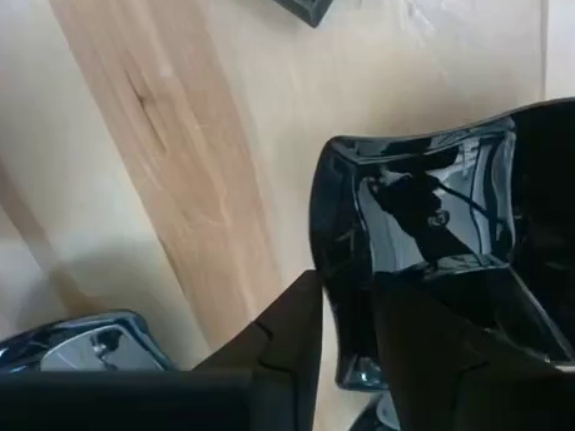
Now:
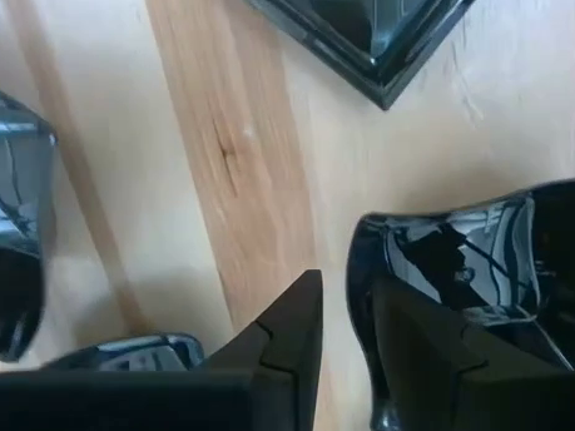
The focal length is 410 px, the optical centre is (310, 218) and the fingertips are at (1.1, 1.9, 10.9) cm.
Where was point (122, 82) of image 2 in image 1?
[2, 23]
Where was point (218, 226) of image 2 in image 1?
[150, 188]
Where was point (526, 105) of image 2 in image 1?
[481, 12]
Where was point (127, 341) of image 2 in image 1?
[65, 324]
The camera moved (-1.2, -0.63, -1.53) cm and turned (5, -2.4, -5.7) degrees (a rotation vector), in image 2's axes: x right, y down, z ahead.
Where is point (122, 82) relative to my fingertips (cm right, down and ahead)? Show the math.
Match in image 1: (2, 23)
Lens distortion: small
With the camera's turn undone = (2, 23) rotated by (-5, 2.4, 5.7) degrees = (57, 44)
Disparity in x = 57 − 122 = -65 px
Pixels from centre = 57 − 310 = -253 px
Depth = (focal length × move right − pixels from centre × move ahead) / disparity = (410 × (-1.2) − (-253) × (-1.53)) / (-65) = (-492 − 387.09) / (-65) = -879.09 / (-65) = 13.5 cm
Right of the camera = (x − centre x) × depth / focal length = (122 − 310) × 13.5 / 410 = -6.2 cm
Down from the camera = (y − centre y) × depth / focal length = (82 − 218) × 13.5 / 410 = -4.5 cm
From the fingertips = (right, down, depth) − fingertips = (-6.2, -4.5, 13.5) − (1.1, 1.9, 10.9) = (-7.3, -6.4, 2.6) cm
Between the fingers? no
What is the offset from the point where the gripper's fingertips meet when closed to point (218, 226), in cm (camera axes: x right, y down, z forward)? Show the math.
Match in image 1: (150, 188)
Lens distortion: small
With the camera's turn undone = (150, 188) rotated by (-5, 2.4, 5.7) degrees = (172, 209)
Disparity in x = 172 − 218 = -46 px
Pixels from centre = 172 − 310 = -138 px
Depth = (focal length × move right − pixels from centre × move ahead) / disparity = (410 × (-1.2) − (-138) × (-1.53)) / (-46) = (-492 − 211.14) / (-46) = -703.14 / (-46) = 15.3 cm
Right of the camera = (x − centre x) × depth / focal length = (218 − 310) × 15.3 / 410 = -3.4 cm
Down from the camera = (y − centre y) × depth / focal length = (226 − 218) × 15.3 / 410 = 0.3 cm
From the fingertips = (right, down, depth) − fingertips = (-3.4, 0.3, 15.3) − (1.1, 1.9, 10.9) = (-4.5, -1.6, 4.4) cm
Between the fingers? no
